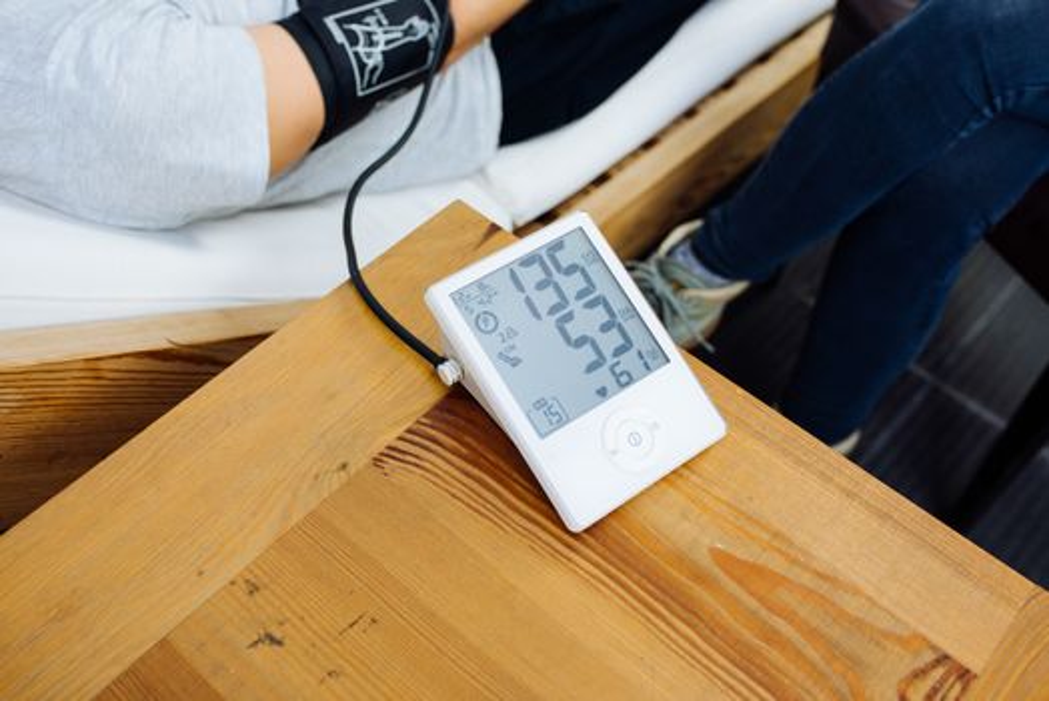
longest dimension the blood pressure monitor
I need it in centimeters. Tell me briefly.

close to 16.4cm

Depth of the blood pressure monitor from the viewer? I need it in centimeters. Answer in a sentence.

The camera is 86.9cm from the blood pressure monitor.

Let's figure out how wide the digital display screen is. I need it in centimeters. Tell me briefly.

Roughly 9.3cm.

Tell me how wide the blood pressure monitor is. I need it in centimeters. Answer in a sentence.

That'd be about 11.3cm.

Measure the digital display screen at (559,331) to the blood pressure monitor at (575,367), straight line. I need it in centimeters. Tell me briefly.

Just about 2.4cm.

